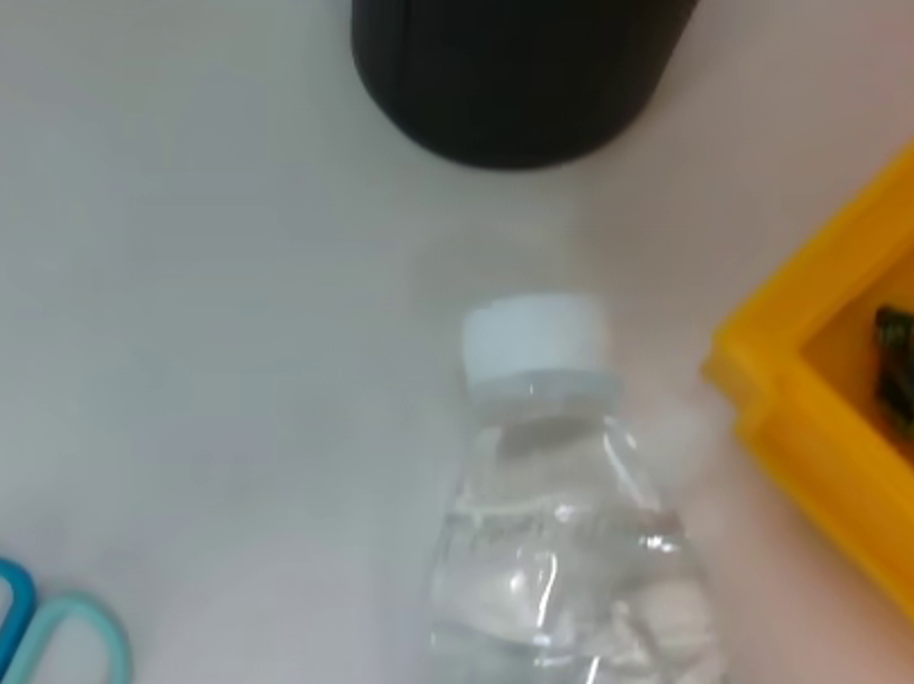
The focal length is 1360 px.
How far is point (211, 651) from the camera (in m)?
0.300
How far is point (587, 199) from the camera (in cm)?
33.1
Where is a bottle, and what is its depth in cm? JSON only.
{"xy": [569, 624], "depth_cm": 26.2}
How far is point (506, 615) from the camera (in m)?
0.266
